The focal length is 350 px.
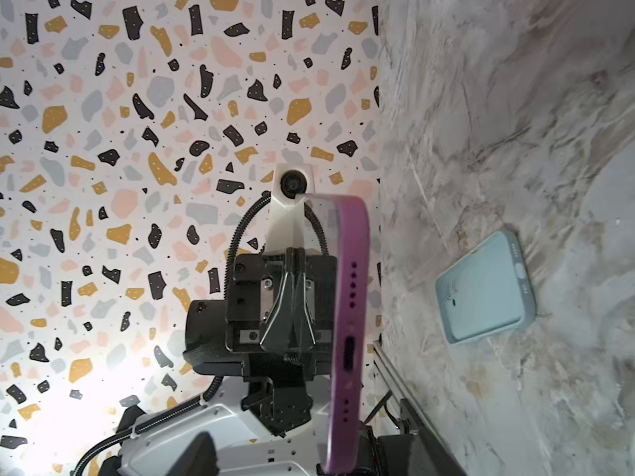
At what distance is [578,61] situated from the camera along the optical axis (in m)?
0.226

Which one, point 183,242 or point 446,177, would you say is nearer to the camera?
point 446,177

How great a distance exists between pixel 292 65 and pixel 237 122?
6.28 inches

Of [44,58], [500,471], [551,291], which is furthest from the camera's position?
[44,58]

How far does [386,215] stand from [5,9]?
830 mm

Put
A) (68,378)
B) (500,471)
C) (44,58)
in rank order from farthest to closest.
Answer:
(68,378), (44,58), (500,471)

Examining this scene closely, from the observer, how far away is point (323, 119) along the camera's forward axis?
0.758m

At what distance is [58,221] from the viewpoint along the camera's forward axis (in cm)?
74.4

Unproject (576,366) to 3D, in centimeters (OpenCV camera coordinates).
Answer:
(16.9, 7.9, 23.1)

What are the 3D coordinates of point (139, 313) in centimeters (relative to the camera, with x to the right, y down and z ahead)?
(-39.0, 15.4, 76.7)

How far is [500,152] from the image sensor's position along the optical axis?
12.17 inches

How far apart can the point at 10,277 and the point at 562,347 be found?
3.169 ft

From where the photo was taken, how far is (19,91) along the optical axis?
71.3cm

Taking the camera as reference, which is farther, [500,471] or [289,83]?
[289,83]

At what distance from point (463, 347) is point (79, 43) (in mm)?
857

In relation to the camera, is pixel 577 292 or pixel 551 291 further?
pixel 551 291

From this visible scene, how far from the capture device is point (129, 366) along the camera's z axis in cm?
77.1

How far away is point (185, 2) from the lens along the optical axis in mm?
718

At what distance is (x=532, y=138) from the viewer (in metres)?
0.270

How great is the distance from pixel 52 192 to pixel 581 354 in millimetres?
900

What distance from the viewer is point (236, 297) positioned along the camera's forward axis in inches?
10.43

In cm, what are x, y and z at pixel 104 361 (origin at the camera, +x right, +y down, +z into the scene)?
(-46.7, 25.4, 76.7)

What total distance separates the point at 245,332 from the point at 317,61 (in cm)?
63.8
